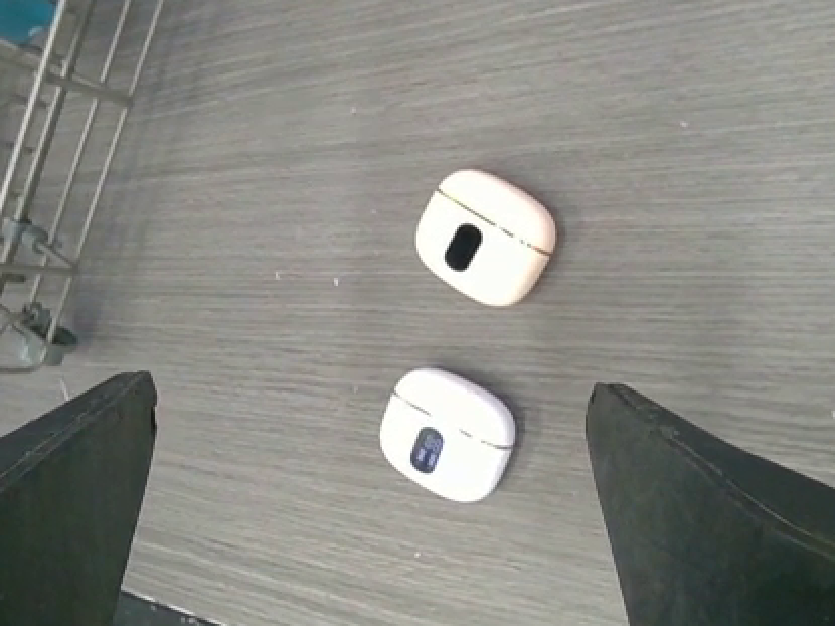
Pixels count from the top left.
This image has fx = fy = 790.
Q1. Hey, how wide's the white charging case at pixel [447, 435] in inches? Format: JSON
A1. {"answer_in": 2.0}

